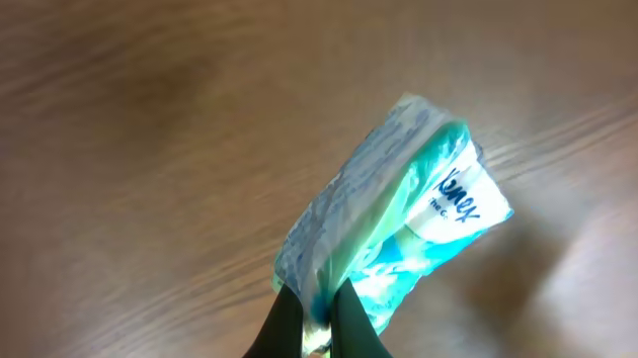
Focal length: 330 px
From the viewpoint of this photo, pixel (121,285) is 21.6 centimetres away.
Pixel (459,109) has a depth from the camera of 23.2 centimetres.
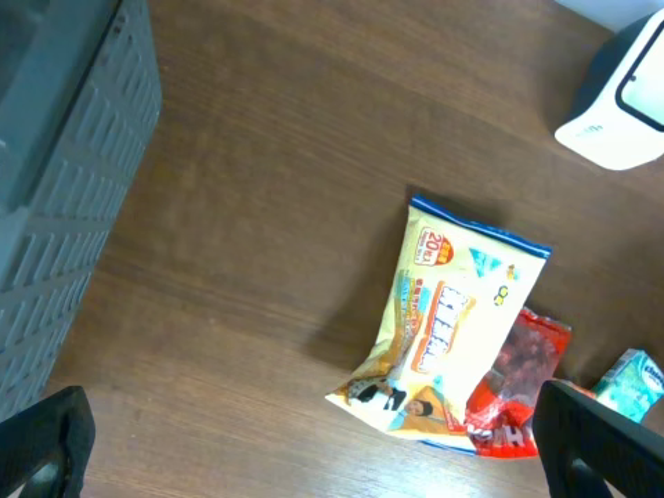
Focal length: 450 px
From the viewpoint of this photo, pixel (458,317) is 41.9 centimetres away.
Pixel (446,44) has a depth from the camera of 45.7 centimetres.
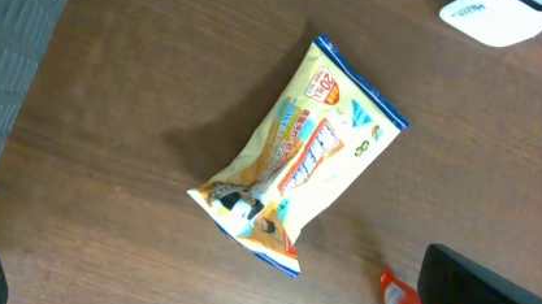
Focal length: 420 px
From the viewpoint of this photo, pixel (250,194) is 40.4 centimetres away.
Pixel (199,224) has a depth from the camera of 43.3 centimetres.
